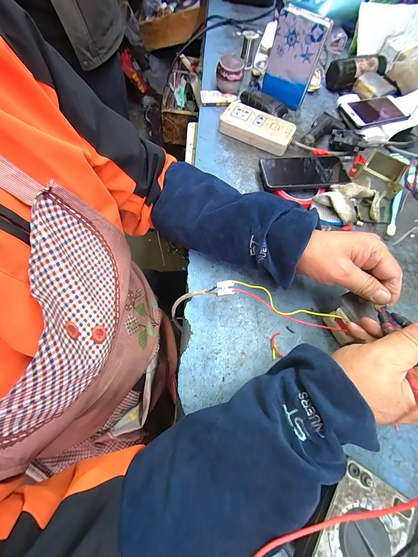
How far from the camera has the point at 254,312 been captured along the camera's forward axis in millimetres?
347

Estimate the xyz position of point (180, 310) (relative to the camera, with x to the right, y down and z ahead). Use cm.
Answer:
(-4.6, 5.2, 38.5)

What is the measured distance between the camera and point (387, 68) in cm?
57.6

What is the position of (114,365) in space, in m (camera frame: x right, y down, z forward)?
(-0.132, 0.122, 0.332)

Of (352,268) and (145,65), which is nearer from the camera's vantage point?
(352,268)

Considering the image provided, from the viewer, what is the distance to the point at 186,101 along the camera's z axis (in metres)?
0.69

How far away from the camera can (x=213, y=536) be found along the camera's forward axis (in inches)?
7.04

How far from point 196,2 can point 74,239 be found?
134.8 centimetres

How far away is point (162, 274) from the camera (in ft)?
2.31

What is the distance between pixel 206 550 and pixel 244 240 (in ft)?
0.93

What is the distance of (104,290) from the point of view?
24.8 centimetres

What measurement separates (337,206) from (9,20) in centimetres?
43.1

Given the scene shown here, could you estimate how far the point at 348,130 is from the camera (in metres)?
0.51

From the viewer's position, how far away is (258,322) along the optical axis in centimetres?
34.2

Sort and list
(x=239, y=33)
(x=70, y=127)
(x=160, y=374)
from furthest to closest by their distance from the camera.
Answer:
(x=239, y=33) > (x=160, y=374) > (x=70, y=127)

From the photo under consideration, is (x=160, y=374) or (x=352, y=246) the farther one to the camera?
(x=160, y=374)

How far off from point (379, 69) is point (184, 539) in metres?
0.92

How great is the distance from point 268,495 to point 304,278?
0.28 meters

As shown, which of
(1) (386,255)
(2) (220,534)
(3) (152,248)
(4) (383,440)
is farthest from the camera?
(3) (152,248)

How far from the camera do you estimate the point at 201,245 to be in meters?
0.33

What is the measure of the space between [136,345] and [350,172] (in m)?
0.51

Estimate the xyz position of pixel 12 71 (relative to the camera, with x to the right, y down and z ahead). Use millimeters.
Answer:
(-140, -148, 170)

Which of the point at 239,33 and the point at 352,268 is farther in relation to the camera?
the point at 239,33
